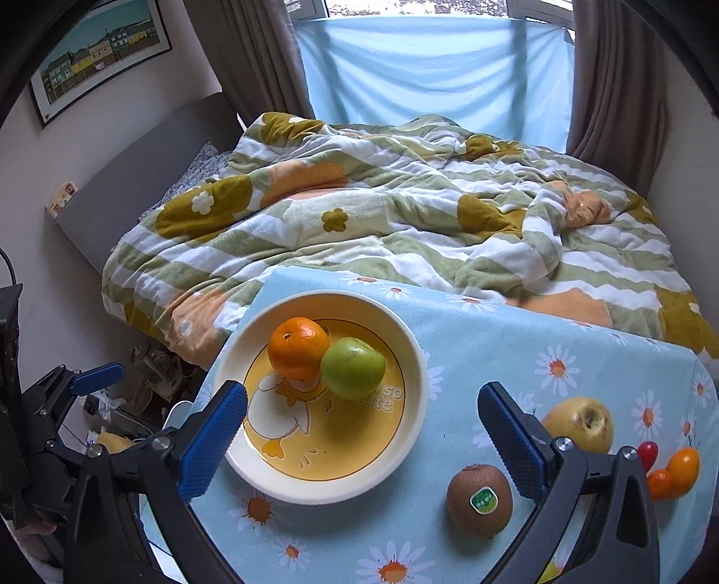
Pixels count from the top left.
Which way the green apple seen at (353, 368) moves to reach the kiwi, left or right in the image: right.
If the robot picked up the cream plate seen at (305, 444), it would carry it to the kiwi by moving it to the right in the frame.
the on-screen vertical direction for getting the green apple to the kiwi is down
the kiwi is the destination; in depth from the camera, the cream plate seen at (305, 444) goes closer
